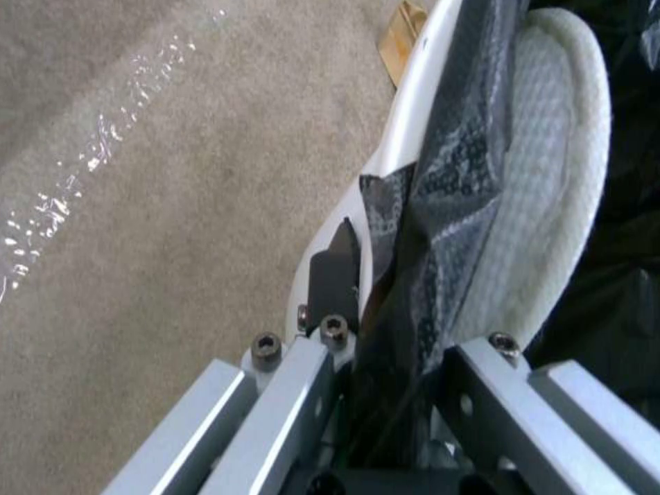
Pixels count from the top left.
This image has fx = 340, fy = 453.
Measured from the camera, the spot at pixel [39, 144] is 14 in away.
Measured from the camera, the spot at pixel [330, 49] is 25 in away.
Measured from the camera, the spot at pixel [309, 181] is 21 in away.
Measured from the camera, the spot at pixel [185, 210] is 16 in away.
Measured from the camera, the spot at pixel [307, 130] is 22 in away.
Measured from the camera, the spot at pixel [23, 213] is 13 in away.
